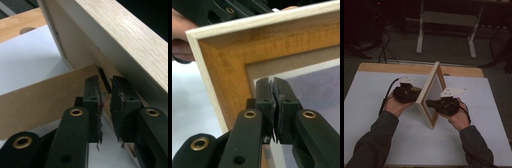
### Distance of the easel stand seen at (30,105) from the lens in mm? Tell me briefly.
About 190mm.

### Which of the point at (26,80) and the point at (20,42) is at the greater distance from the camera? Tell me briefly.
The point at (20,42) is further.

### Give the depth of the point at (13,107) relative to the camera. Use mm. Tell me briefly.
It's roughly 186mm from the lens.

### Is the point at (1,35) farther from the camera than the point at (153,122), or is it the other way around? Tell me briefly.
The point at (1,35) is deeper.

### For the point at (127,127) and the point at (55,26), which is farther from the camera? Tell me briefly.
The point at (55,26) sits farther back.

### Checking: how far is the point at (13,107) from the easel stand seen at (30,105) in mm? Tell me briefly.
Just about 19mm.

